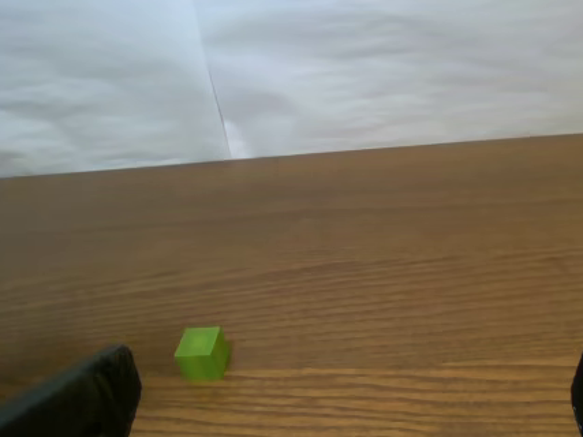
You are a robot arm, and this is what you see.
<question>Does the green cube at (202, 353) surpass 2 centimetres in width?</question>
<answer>Yes.</answer>
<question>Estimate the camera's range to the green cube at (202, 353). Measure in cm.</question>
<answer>30.4 centimetres from the camera.</answer>
